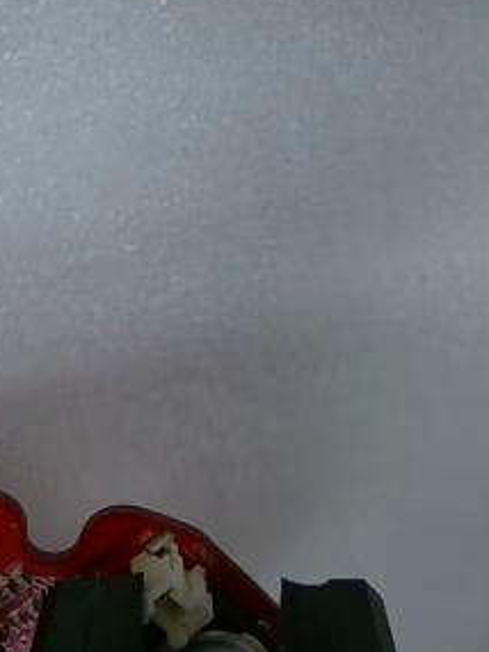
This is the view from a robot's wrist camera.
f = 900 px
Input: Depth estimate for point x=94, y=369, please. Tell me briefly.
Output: Somewhere near 133 millimetres.
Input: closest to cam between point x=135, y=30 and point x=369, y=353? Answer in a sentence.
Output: The closer one is point x=135, y=30.
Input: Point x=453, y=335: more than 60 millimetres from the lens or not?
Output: Yes.
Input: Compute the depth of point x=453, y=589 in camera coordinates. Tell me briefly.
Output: 173 millimetres from the camera.
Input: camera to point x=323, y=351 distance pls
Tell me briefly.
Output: Estimated at 140 millimetres.
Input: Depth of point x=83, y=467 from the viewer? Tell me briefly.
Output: About 141 millimetres.
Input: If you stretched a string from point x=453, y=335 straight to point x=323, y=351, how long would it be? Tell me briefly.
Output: Around 21 millimetres.
